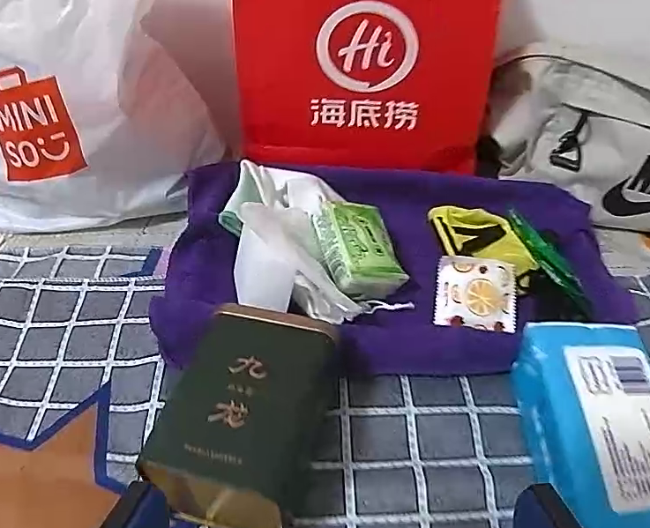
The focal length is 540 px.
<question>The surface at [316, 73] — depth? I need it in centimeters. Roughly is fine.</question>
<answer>46 centimeters.</answer>
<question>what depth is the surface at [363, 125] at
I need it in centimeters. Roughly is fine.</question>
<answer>49 centimeters.</answer>
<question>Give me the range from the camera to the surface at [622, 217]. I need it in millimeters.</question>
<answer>509 millimeters.</answer>
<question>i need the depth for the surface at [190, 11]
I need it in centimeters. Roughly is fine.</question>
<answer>52 centimeters.</answer>
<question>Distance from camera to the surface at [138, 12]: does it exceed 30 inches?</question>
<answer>No.</answer>
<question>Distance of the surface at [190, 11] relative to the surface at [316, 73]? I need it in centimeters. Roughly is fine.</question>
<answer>18 centimeters.</answer>
